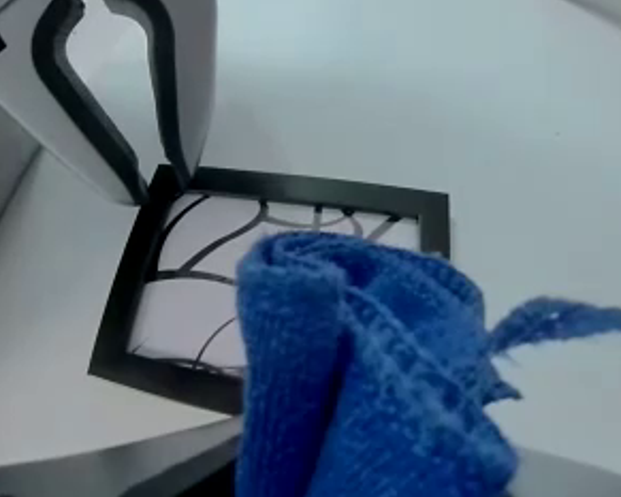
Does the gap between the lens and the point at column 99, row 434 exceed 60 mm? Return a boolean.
true
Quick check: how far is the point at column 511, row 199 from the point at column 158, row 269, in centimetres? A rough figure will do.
It comes to 19 cm.
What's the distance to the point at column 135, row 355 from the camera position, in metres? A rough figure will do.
Close to 0.14 m.
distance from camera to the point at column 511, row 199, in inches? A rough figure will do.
6 in or so.
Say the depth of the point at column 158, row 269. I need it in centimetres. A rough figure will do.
I'd say 15 cm.
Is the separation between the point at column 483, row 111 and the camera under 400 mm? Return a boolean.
true
